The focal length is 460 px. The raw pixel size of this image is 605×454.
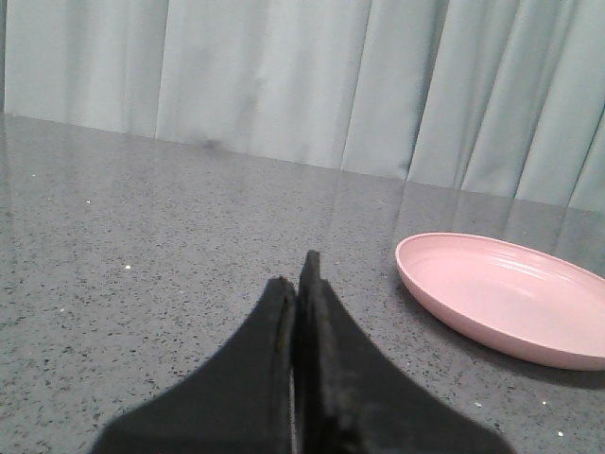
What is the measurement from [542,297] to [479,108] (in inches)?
16.79

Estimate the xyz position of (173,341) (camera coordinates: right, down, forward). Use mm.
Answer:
(-77, 80, 276)

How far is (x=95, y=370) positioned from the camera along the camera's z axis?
0.244 meters

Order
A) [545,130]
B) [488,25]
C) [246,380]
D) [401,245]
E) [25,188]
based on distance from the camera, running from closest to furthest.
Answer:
[246,380] → [401,245] → [25,188] → [488,25] → [545,130]

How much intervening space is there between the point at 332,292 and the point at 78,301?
24.6 cm

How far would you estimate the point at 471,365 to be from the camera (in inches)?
11.92

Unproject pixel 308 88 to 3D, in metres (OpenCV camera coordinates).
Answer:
(0.009, -0.191, 0.754)

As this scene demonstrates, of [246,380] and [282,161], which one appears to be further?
[282,161]

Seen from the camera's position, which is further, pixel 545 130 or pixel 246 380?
pixel 545 130

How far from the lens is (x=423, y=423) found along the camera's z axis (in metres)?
0.060

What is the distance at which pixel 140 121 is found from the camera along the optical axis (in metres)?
0.782

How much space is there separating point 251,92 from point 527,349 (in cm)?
58.8

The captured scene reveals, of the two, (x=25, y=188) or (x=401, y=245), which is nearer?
(x=401, y=245)

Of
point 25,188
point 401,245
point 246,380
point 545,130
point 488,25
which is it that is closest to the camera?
point 246,380

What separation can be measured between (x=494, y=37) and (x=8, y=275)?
2.332ft

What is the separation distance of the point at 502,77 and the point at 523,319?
1.604 ft

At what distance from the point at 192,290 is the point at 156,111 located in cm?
51.7

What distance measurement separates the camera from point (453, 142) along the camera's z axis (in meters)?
0.773

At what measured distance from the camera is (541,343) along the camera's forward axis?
28.9 centimetres

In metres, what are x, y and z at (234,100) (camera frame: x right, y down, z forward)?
(-0.113, -0.174, 0.767)

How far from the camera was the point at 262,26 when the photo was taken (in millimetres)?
729

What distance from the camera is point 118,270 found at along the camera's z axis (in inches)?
13.66

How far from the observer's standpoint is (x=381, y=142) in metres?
0.777
